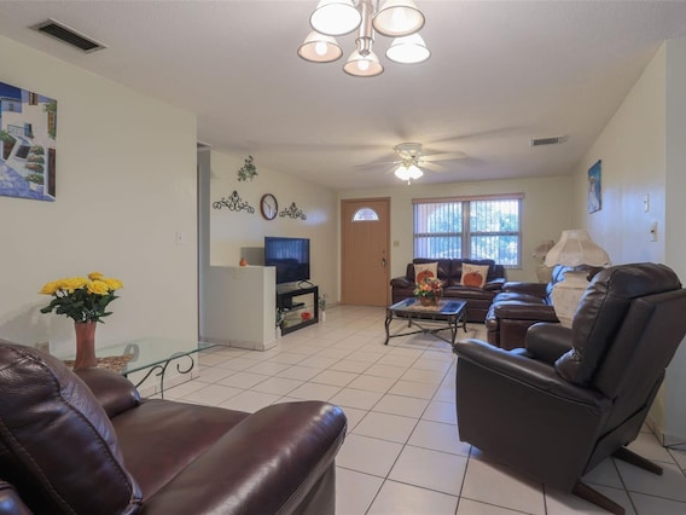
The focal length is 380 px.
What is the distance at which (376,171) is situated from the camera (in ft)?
18.4

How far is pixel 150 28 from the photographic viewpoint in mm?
2039

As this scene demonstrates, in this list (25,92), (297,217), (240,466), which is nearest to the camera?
(240,466)

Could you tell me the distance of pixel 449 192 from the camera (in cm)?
663

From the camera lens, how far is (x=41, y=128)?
89.8 inches

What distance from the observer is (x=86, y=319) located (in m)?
2.12

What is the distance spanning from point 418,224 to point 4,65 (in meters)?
5.78

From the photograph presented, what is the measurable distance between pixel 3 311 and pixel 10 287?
5.3 inches

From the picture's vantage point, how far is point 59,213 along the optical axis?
2.39 m

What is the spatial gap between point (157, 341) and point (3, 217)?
110 centimetres

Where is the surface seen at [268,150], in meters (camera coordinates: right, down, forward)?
(-0.87, -1.26, 4.50)

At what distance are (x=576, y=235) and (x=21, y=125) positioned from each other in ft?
12.1

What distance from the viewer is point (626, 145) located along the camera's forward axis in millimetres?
2816

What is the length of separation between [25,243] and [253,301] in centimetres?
219

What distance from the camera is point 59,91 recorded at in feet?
7.83

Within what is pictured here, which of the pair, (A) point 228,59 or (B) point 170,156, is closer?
(A) point 228,59

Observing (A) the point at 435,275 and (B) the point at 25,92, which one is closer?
(B) the point at 25,92

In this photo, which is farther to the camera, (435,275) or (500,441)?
(435,275)

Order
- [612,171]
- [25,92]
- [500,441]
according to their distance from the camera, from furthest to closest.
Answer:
[612,171] → [25,92] → [500,441]

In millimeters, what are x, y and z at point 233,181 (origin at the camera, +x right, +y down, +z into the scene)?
(-1368, -949, 4802)

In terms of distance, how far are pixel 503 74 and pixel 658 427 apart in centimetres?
234

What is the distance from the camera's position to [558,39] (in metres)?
2.06

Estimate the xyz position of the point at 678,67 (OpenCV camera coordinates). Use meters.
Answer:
(1.84, -1.04, 2.01)
